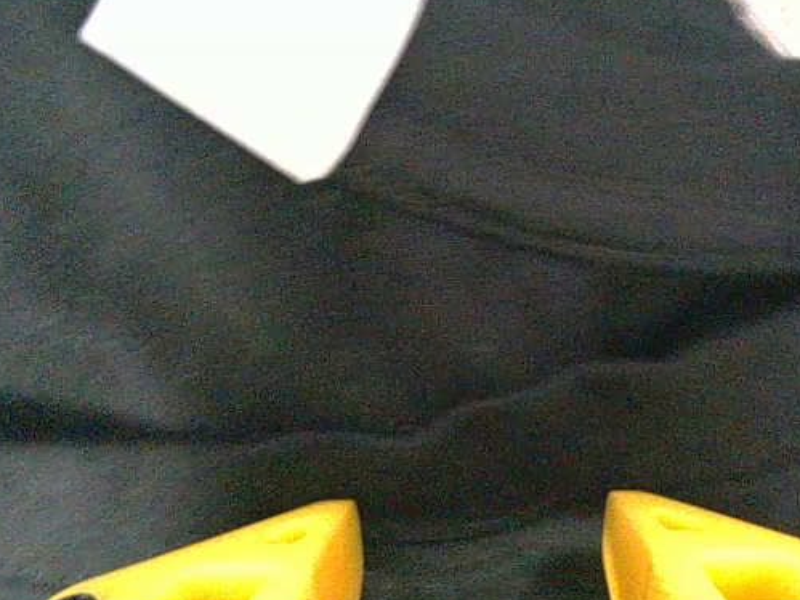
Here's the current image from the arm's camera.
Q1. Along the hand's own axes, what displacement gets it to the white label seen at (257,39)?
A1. 3.4 centimetres left, 6.6 centimetres up and 3.1 centimetres forward

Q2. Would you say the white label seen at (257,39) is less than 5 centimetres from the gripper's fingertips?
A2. No

